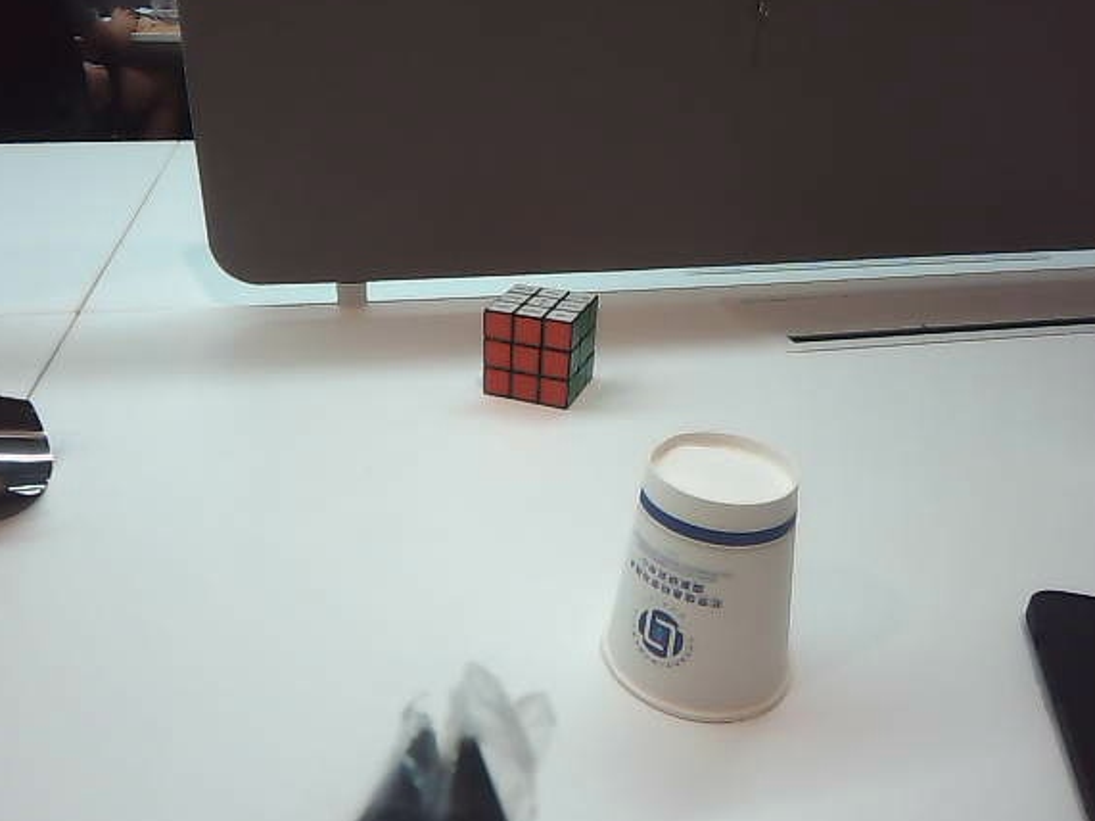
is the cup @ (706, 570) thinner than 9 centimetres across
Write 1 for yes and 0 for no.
1
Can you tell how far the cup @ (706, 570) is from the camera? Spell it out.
Twenty-nine centimetres.
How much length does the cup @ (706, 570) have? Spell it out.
Ten centimetres.
